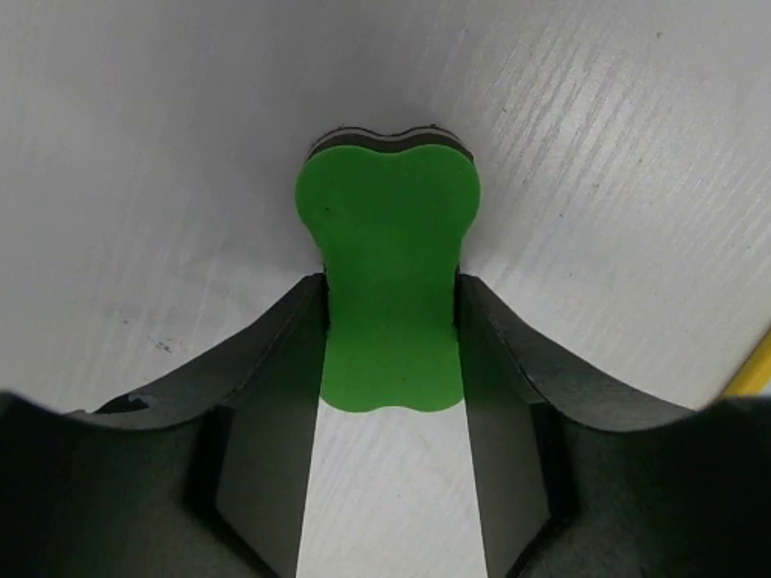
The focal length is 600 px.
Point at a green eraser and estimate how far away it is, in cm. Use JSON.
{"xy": [388, 203], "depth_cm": 13.4}
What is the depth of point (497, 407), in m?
0.089
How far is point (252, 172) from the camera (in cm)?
15.0
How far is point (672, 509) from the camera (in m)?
0.040
